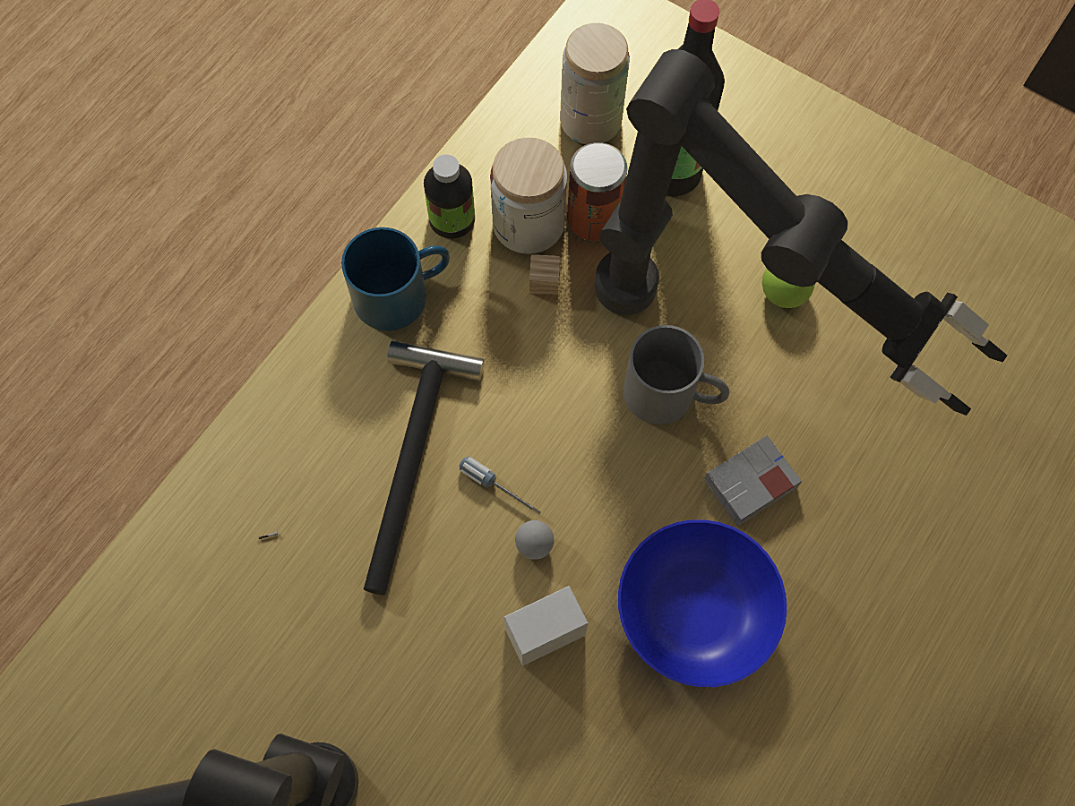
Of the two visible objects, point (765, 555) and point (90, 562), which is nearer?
point (765, 555)

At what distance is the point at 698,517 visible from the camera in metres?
1.340

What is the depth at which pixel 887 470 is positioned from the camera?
1.362 m

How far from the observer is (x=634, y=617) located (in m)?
1.273

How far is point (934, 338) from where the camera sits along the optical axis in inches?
56.01

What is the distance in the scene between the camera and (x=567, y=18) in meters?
1.590

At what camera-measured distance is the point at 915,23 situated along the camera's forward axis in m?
2.390

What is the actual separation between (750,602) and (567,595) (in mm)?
208

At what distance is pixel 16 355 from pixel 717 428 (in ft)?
4.432

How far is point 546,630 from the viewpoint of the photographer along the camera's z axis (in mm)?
1222

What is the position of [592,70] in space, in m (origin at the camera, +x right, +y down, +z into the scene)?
(0.064, -0.386, 1.382)

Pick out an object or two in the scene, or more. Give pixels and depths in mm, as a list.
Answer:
- jar (594, 83): 1397 mm
- bottle (449, 197): 1386 mm

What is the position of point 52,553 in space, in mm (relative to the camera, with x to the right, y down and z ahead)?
(-806, 251, 1981)

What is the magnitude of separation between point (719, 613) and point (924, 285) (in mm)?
486

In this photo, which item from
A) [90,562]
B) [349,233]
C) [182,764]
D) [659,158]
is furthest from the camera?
[349,233]

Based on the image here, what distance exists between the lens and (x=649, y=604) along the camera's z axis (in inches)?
50.99

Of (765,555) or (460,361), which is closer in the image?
(765,555)

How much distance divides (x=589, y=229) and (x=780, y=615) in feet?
1.668
